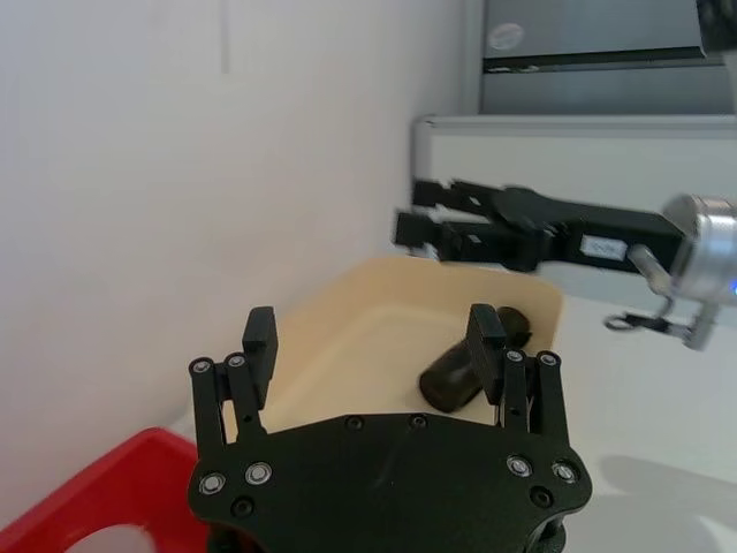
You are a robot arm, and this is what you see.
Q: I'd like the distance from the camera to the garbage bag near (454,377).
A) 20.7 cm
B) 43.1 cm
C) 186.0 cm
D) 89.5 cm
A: B
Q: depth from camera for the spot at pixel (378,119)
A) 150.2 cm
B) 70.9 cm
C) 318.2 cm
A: B
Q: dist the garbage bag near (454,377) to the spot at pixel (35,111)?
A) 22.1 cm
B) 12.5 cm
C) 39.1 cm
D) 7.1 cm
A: C
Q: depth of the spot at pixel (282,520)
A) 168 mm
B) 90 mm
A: B
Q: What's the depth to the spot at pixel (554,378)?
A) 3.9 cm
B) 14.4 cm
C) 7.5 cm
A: B
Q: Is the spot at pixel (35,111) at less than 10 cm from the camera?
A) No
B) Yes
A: A
